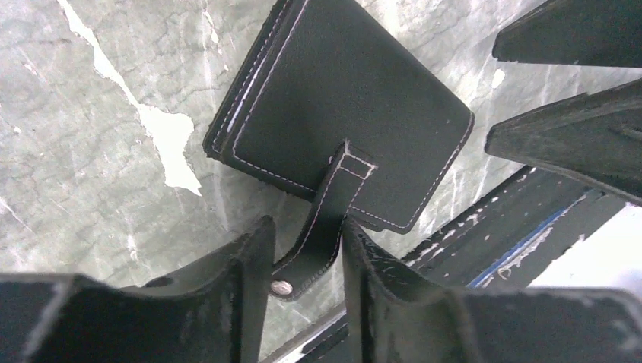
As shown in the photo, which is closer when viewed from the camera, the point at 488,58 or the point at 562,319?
the point at 562,319

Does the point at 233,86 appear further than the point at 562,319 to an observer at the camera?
Yes

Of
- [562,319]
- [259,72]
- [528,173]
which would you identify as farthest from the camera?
[528,173]

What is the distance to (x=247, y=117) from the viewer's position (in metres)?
0.11

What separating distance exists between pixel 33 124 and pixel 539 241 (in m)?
0.32

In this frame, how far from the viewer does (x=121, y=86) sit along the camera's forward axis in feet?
0.36

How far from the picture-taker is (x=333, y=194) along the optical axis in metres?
0.14

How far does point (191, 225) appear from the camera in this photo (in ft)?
0.45

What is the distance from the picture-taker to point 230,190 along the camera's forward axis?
0.14m

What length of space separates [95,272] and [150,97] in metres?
0.07

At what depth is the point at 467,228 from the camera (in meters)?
0.22

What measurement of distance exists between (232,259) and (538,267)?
0.29 m

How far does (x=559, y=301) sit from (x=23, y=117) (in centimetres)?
13.9

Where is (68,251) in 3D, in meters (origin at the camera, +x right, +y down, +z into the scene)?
(-0.093, 0.026, 0.119)

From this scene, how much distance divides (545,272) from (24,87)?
0.36 m

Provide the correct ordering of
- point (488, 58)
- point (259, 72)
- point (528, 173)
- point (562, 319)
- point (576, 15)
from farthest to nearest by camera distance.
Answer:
point (528, 173), point (488, 58), point (576, 15), point (259, 72), point (562, 319)

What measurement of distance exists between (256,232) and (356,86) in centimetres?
6.6

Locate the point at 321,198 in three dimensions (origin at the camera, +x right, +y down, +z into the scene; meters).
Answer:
(0.000, 0.007, 0.134)

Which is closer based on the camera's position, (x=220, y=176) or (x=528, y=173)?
(x=220, y=176)

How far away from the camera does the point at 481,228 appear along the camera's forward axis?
0.751 ft

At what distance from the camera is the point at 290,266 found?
0.14 meters

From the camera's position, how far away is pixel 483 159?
0.21m

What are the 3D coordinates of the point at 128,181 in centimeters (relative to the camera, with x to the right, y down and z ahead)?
(-7.1, 0.0, 12.0)
